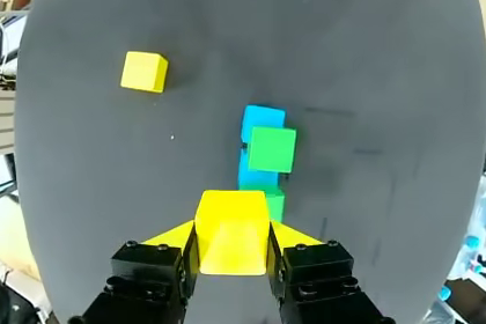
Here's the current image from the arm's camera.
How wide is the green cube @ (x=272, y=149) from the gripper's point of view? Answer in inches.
It's about 1.3 in across.
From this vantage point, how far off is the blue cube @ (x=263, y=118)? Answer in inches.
It's about 7.5 in away.
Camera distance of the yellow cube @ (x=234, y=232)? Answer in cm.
It's roughly 9.3 cm from the lens.
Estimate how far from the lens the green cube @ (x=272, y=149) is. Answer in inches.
I'd estimate 6.5 in.
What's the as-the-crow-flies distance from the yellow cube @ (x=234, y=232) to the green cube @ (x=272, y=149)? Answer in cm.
~8.2 cm
